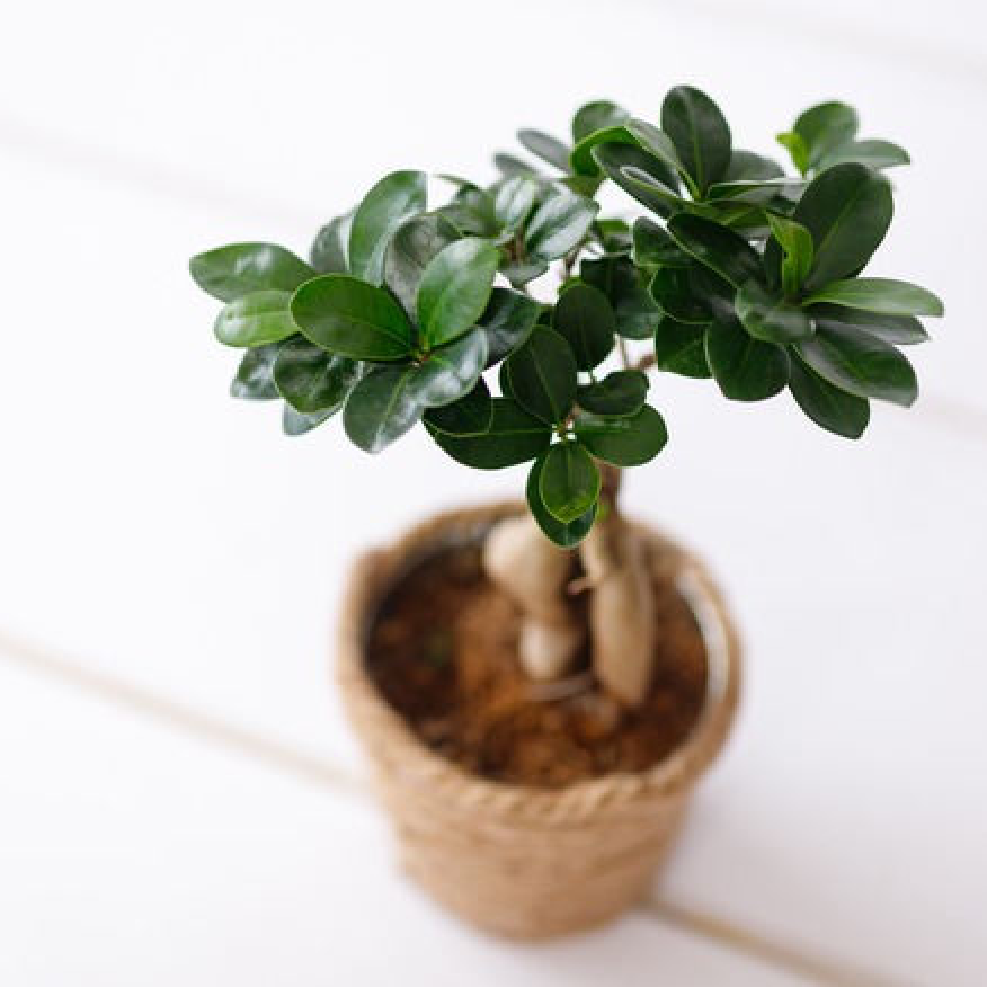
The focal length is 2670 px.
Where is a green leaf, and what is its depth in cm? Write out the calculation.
Location: (879, 296)
Edges: (810, 296), (943, 303)
Span in pixels = √((943 − 810)² + (303 − 296)²) = 133 px
Actual span ≈ 3.5 cm
Distance from the camera = focal length × actual span / span in pixels = 2670 × 3.5 / 133 = 70.3 cm
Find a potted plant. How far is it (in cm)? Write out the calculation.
Location: (550, 377)
Edges: (463, 911), (679, 86)
Span in pixels = √((679 − 463)² + (911 − 86)²) = 853 px
Actual span ≈ 23.7 cm
Distance from the camera = focal length × actual span / span in pixels = 2670 × 23.7 / 853 = 74.2 cm
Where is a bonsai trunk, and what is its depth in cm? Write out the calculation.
Location: (566, 591)
Edges: (526, 514), (641, 704)
Span in pixels = √((641 − 526)² + (704 − 514)²) = 222 px
Actual span ≈ 7.1 cm
Distance from the camera = focal length × actual span / span in pixels = 2670 × 7.1 / 222 = 85.4 cm
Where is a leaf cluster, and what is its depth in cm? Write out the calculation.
Location: (611, 296)
Edges: (226, 343), (922, 289)
Span in pixels = √((922 − 226)² + (343 − 289)²) = 698 px
Actual span ≈ 18.8 cm
Distance from the camera = focal length × actual span / span in pixels = 2670 × 18.8 / 698 = 71.9 cm
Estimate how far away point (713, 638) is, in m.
0.92
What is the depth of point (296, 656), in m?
1.02
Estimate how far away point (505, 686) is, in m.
0.91
